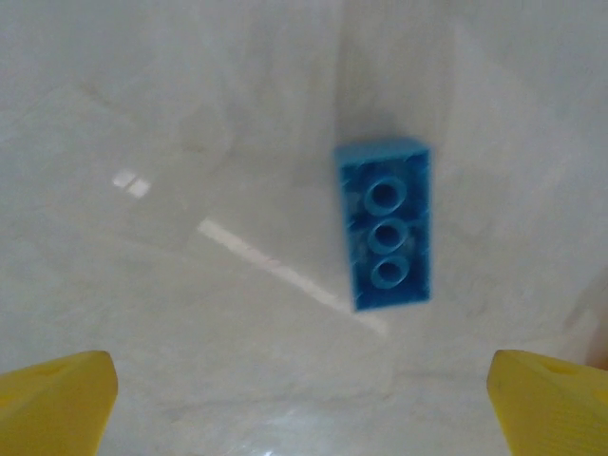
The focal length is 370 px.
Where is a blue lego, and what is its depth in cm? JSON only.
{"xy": [383, 173], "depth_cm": 13.0}
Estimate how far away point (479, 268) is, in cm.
17.2
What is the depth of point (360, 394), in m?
0.21
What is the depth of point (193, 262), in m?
0.17
